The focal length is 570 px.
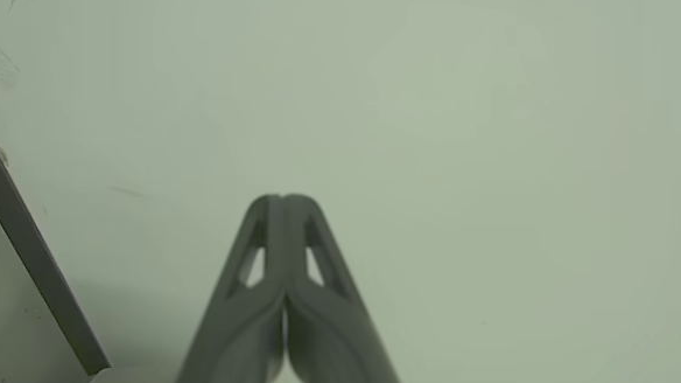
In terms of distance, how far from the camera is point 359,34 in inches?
20.31

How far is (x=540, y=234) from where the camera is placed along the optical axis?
2.149 feet

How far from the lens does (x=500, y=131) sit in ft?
1.89

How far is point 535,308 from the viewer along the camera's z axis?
0.73m

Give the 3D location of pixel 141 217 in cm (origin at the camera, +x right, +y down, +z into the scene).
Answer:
(-23.7, 3.3, 66.7)

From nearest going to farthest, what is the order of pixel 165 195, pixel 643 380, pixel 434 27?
1. pixel 434 27
2. pixel 165 195
3. pixel 643 380

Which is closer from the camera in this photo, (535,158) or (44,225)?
(535,158)

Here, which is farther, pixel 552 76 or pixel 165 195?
pixel 165 195

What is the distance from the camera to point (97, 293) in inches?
29.75

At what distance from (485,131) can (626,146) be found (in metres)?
0.14

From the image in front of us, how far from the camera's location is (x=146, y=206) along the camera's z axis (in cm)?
65.5

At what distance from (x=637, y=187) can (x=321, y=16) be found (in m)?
0.37

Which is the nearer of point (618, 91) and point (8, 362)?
point (618, 91)

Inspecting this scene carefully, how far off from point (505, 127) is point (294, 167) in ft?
0.72

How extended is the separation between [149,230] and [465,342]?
16.92 inches

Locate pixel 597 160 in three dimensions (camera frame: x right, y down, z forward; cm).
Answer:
(25.6, -3.1, 58.8)

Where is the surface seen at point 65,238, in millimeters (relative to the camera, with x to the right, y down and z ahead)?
(-344, 61, 695)

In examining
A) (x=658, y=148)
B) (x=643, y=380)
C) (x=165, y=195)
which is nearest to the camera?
(x=658, y=148)

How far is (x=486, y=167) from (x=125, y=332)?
546mm

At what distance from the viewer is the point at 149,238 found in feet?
2.26

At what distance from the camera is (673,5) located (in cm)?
48.5

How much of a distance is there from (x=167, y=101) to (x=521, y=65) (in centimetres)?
34.7

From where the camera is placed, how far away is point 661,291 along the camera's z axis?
0.69 meters
